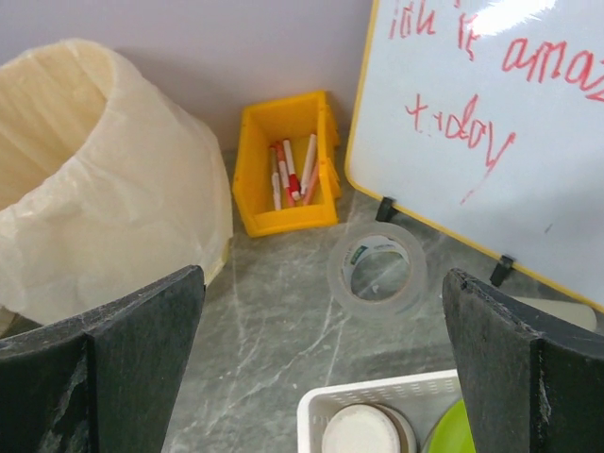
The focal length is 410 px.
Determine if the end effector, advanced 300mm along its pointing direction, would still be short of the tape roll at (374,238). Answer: no
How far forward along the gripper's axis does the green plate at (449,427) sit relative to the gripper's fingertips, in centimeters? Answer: 1.8
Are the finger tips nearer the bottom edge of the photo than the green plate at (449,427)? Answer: no
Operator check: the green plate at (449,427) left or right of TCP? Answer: right
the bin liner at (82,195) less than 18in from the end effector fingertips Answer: yes
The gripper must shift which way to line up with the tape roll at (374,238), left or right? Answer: right
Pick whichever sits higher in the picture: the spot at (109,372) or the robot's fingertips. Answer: the robot's fingertips
